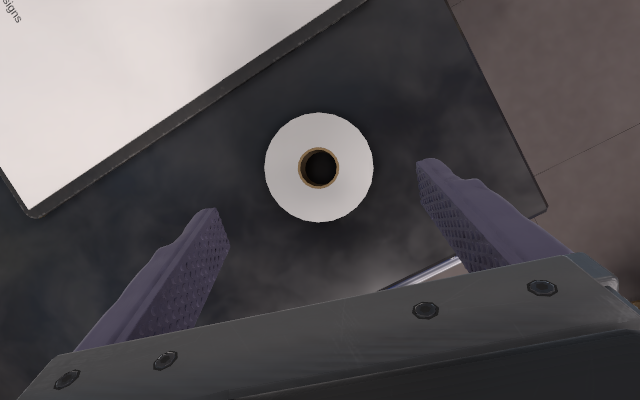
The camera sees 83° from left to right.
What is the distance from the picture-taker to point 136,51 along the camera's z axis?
253mm

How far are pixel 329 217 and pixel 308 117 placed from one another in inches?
2.49

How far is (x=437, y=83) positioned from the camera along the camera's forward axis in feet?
0.807

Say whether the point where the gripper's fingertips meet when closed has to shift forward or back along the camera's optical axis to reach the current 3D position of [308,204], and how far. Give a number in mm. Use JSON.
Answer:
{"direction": "forward", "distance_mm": 42}

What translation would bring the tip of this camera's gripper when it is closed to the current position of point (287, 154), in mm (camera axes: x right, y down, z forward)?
(-20, -31, 41)

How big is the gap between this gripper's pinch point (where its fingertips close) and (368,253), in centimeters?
8.8

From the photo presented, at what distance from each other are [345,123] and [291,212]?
65 mm

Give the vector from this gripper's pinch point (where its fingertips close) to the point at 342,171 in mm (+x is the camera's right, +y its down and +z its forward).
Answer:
(14, -21, 39)

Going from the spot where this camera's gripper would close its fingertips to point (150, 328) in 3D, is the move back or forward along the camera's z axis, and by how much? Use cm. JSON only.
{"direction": "back", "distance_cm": 7.6}

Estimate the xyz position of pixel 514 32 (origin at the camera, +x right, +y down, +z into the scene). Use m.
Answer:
(0.611, -0.526, 1.141)

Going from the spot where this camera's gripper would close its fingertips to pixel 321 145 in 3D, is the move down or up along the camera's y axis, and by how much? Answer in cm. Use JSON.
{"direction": "up", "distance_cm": 3.7}

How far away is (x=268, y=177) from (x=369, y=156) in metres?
0.064

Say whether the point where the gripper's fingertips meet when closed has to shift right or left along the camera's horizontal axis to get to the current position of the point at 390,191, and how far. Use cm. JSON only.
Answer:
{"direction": "right", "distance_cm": 5.0}

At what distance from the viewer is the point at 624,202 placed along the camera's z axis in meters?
1.161

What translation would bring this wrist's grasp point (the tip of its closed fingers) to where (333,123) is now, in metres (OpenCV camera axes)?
(0.009, -0.050, 0.037)

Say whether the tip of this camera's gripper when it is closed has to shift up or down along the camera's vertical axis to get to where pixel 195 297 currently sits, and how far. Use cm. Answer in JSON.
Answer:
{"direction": "down", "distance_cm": 3.5}

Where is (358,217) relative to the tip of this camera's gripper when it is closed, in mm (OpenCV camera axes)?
(28, 9, 71)

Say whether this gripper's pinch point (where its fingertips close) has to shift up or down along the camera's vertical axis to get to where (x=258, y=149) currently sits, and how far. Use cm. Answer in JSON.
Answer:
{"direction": "up", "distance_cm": 3.9}

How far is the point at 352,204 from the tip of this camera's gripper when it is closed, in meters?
0.046

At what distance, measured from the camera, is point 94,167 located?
26.3cm
